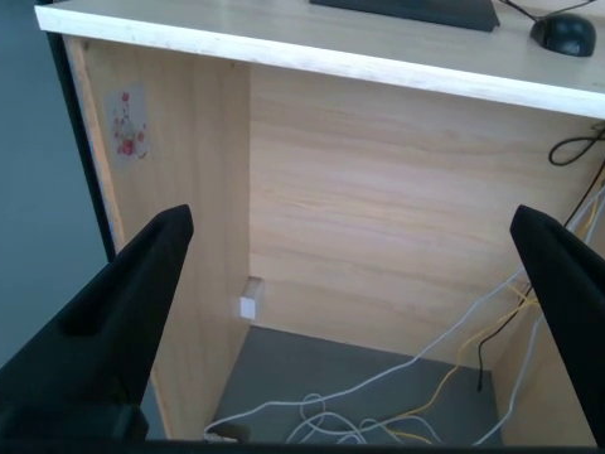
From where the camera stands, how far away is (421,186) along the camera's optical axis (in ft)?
2.846

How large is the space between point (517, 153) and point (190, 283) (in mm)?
665

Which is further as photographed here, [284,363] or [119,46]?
[284,363]

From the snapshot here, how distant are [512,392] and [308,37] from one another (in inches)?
39.62

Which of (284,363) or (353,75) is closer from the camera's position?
(353,75)

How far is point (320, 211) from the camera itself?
3.111ft

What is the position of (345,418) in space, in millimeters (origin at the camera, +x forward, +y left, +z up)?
(1032, -108, -488)

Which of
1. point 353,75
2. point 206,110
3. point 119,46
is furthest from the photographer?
point 206,110

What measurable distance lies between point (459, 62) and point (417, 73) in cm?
4.0

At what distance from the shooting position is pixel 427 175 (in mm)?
852

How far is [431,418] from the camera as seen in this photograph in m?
1.030

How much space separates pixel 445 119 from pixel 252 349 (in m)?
0.786

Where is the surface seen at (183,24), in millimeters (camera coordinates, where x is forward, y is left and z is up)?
(335, 96, 161)

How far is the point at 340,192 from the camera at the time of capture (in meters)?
0.911

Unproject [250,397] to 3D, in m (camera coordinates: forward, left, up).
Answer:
(1.060, 0.137, -0.443)

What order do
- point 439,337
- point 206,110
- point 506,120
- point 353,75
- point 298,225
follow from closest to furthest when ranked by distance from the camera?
point 353,75, point 206,110, point 506,120, point 298,225, point 439,337

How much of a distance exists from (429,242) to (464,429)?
1.626 ft

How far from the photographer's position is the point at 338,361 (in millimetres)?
1137

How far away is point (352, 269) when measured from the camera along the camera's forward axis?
1.031 meters

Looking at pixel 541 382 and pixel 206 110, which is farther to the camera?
pixel 541 382

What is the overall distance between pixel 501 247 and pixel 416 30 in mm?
669

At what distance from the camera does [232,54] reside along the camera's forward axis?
0.331 metres

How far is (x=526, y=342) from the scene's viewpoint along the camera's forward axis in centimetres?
96.8
